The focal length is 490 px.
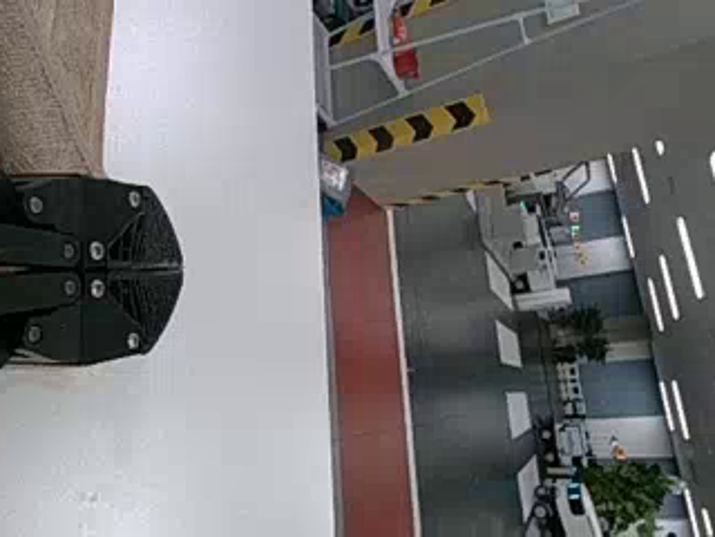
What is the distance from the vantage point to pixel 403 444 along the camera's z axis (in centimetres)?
286.6

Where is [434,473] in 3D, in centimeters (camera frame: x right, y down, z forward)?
(51.0, 136.1, 323.8)

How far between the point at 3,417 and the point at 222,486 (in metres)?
0.14

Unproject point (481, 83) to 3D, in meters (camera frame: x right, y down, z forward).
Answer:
(0.532, -0.795, 2.095)

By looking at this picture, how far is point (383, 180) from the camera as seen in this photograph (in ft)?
8.76

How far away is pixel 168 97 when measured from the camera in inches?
11.99

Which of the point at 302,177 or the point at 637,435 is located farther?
the point at 637,435

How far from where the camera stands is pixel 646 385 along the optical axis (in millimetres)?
13447

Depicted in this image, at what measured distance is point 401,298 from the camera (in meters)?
3.26

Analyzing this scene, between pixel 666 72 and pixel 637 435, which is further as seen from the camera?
pixel 637 435

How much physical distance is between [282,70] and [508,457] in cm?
591.7

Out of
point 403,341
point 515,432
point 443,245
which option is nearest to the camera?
point 403,341

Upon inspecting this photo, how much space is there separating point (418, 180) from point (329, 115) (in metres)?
0.64

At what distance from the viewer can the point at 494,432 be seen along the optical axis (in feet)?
16.94

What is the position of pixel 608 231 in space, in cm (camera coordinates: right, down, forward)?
(699.7, -103.0, 1365.3)

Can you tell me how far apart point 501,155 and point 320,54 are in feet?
3.42

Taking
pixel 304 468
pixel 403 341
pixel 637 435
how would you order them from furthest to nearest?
pixel 637 435 → pixel 403 341 → pixel 304 468

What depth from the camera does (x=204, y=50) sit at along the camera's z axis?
1.137 feet

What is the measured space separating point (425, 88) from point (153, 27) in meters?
2.02

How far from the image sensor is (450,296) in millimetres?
4494

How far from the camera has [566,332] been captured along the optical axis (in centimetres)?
1416.5

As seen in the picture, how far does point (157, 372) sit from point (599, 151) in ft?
8.85
